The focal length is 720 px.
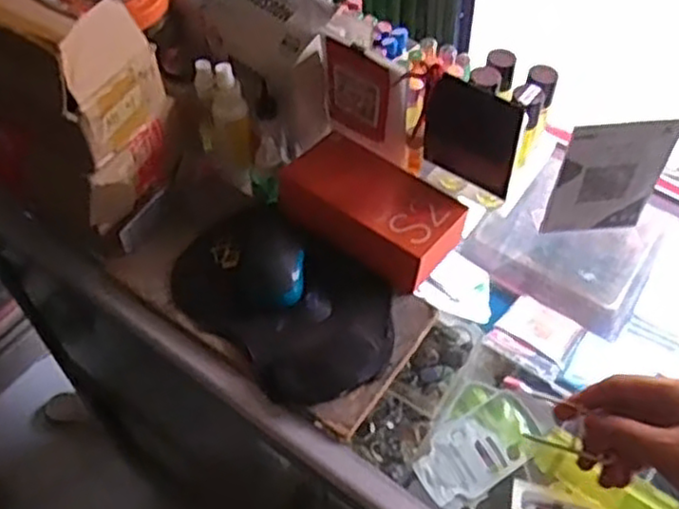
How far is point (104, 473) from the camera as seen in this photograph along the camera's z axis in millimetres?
1552

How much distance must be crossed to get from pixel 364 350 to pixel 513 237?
58.9 cm

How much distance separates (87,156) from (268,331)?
22.2 cm

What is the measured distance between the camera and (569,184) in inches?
27.37

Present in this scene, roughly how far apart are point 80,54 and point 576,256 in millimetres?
844

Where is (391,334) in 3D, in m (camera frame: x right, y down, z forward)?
(0.048, 0.074, 0.668)

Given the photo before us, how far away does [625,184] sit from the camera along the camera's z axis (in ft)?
2.304

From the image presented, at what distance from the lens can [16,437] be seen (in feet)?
4.954

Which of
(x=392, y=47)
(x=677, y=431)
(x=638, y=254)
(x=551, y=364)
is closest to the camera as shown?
(x=677, y=431)

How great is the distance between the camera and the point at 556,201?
2.339ft

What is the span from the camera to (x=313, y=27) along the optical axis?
700 millimetres

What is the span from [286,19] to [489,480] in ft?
1.677

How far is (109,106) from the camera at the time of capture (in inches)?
24.88

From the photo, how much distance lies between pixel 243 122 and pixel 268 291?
7.16 inches

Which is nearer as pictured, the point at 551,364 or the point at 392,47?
the point at 392,47

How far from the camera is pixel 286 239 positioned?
0.713 m

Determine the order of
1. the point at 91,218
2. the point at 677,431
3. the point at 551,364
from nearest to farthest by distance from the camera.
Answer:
the point at 677,431 < the point at 91,218 < the point at 551,364

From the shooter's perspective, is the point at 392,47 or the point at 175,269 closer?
the point at 175,269

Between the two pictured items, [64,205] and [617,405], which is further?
[64,205]

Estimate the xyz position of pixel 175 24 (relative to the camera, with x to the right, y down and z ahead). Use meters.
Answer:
(-0.179, -0.251, 0.797)

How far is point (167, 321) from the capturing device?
0.685 metres

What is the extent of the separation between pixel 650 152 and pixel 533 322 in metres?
0.445

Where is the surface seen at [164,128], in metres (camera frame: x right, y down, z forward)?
(-0.178, -0.129, 0.748)
